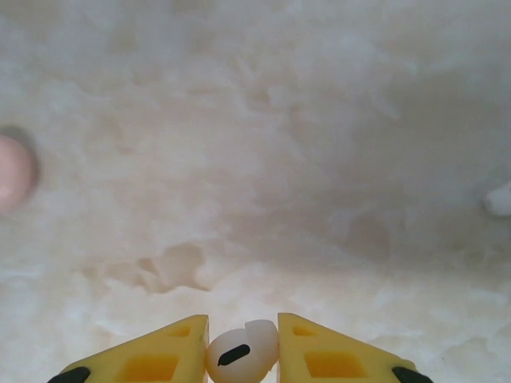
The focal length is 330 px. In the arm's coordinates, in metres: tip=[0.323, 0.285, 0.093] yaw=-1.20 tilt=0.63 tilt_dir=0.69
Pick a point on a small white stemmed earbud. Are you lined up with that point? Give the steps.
Small white stemmed earbud: at (241, 357)
Spot straight below the gripper: (242, 332)
Gap right in the image ≈ 0.001 m
Gap up in the image ≈ -0.005 m
Image right, in the arm's axes = (cos(yaw), sin(yaw)) = (cos(-1.20), sin(-1.20)) = (0.362, -0.932)
Image up, in the arm's axes = (-sin(yaw), cos(yaw)) = (0.932, 0.362)
Move = gap right · image right + gap up · image up = 0.001 · (0.362, -0.932) + (-0.005) · (0.932, 0.362) = (-0.004, -0.003) m
New position = tip + move = (0.323, 0.285) + (-0.004, -0.003) = (0.319, 0.282) m
Length of the move = √((-0.004)² + (-0.003)²) = 0.005 m
Lined up (within 0.02 m)? 0.005 < 0.02, so yes
